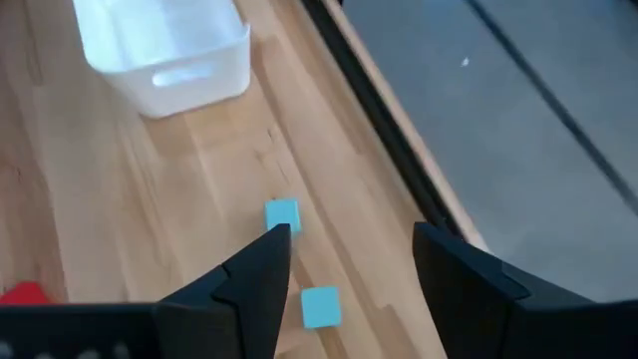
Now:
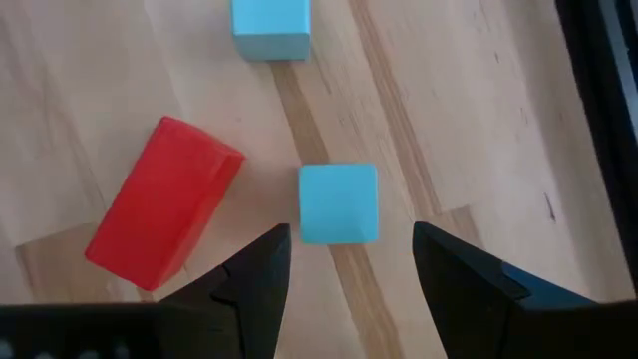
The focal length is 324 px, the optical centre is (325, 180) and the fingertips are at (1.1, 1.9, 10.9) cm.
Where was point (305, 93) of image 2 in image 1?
[297, 249]
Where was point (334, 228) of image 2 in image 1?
[319, 319]
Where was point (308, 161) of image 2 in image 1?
[303, 287]
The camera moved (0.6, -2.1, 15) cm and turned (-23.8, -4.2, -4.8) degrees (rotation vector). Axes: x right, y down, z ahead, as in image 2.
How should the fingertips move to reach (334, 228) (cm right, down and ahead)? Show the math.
Same point in image 1: (319, 319)
Lens distortion: small
Without the rotation = (319, 319) rotated by (23.8, 4.2, 4.8) degrees = (337, 177)
Disparity in y = 177 - 228 = -51 px
Pixels from centre = 177 - 180 = -3 px
Depth = (focal length · move down - pixels from centre · move ahead) / disparity = (324 · (-2.1) - (-3) · 15) / (-51) = (-680.4 - (-45)) / (-51) = -635.4 / (-51) = 12.5 cm
Right of the camera = (x - centre x) · depth / focal length = (334 - 325) · 12.5 / 324 = 0.3 cm
Down from the camera = (y - centre y) · depth / focal length = (228 - 180) · 12.5 / 324 = 1.9 cm
From the fingertips = (right, down, depth) - fingertips = (0.3, 1.9, 12.5) - (1.1, 1.9, 10.9) = (-0.8, 0.0, 1.6) cm
Between the fingers? maybe
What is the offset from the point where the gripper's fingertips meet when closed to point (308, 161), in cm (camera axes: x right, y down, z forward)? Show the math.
Same point in image 1: (303, 287)
Lens distortion: small, but the parallax is too slight for a reliable depth
Estimated depth ≈ 15.2 cm
Right of the camera = (x - centre x) · depth / focal length = (308 - 325) · 15.2 / 324 = -0.8 cm
Down from the camera = (y - centre y) · depth / focal length = (161 - 180) · 15.2 / 324 = -0.9 cm
From the fingertips = (right, down, depth) - fingertips = (-0.8, -0.9, 15.2) - (1.1, 1.9, 10.9) = (-1.9, -2.8, 4.3) cm
Between the fingers? no
